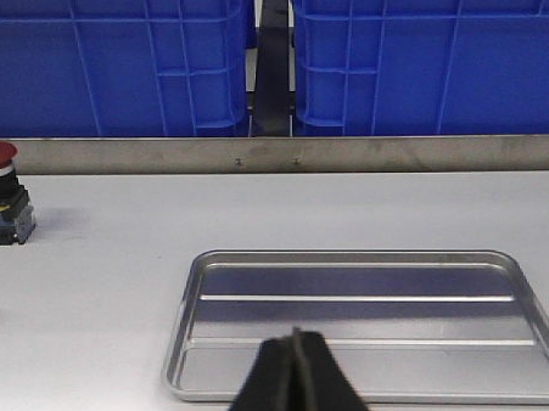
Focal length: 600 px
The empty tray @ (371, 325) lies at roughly 39.0 centimeters from the camera.
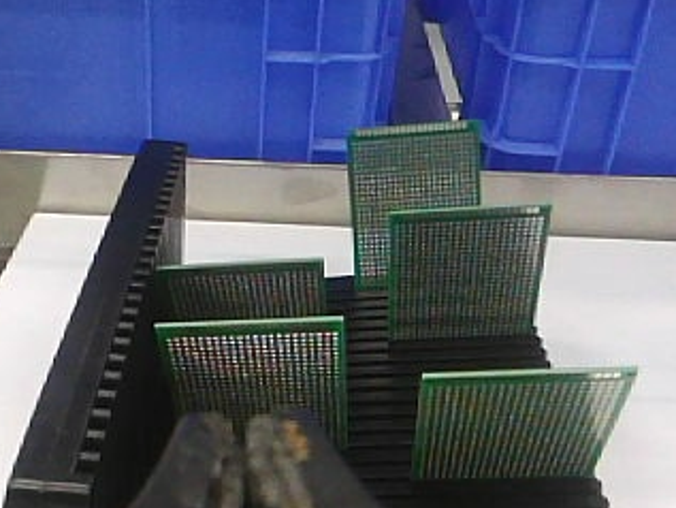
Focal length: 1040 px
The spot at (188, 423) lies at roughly 11.8 centimeters from the camera.
